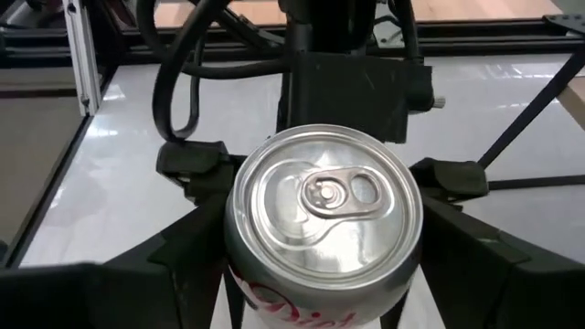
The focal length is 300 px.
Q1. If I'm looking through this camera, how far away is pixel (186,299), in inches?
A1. 2.8in or so.

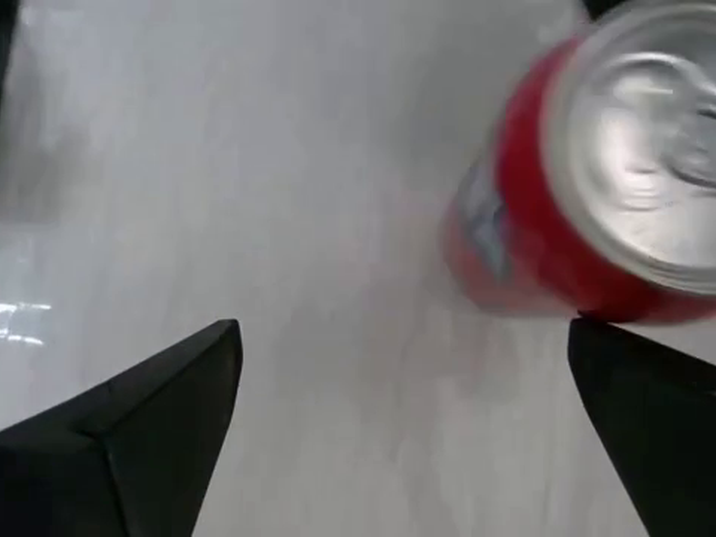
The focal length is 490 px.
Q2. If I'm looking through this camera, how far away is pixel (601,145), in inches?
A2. 3.2in or so.

